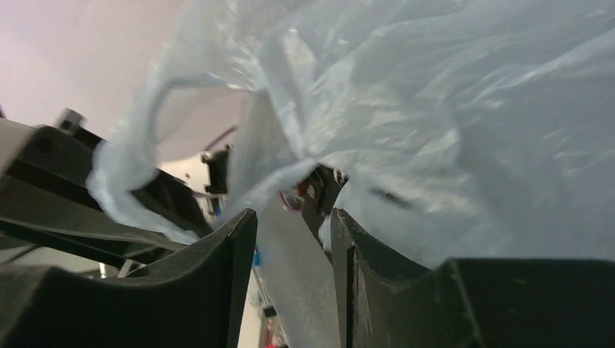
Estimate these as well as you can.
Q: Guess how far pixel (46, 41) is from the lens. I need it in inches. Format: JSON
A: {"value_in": 22.3}
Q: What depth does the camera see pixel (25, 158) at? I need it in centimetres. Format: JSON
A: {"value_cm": 16.5}
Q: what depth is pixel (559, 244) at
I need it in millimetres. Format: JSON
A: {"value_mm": 186}
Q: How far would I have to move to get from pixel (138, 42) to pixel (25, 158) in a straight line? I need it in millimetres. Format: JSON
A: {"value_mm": 558}
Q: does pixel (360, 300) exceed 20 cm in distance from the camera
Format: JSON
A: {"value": false}
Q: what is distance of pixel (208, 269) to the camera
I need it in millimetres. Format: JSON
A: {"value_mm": 80}
